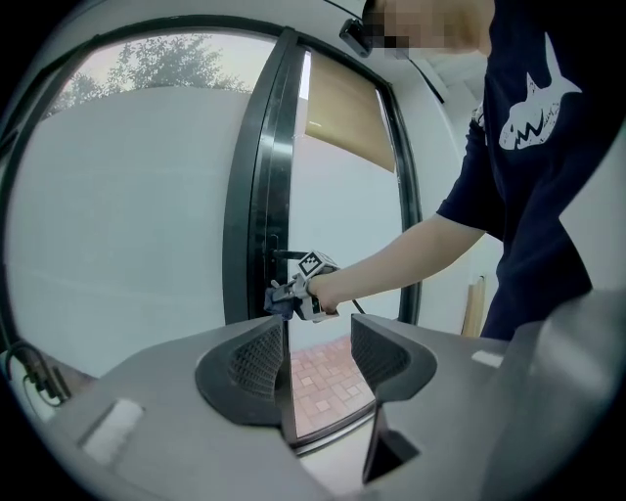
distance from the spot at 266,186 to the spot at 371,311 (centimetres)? Approx. 66.6 centimetres
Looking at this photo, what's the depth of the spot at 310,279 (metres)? Approx. 0.338 metres
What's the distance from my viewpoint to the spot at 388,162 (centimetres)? Approx. 71.7 centimetres
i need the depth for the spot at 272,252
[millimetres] Approx. 411 millimetres
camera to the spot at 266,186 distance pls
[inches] Approx. 15.6 inches
